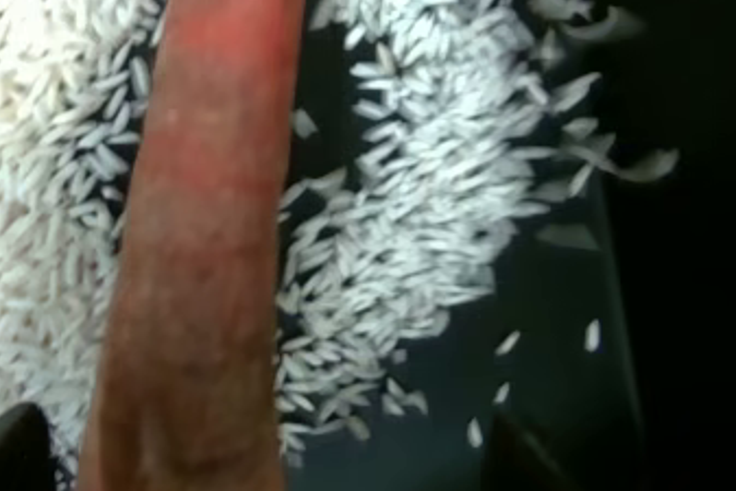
Q1. Say how the jaws should travel, in their own frame, to arrive at the orange carrot-like stick at (206, 232).
A1. left by 0.009m; up by 0.020m; forward by 0.021m

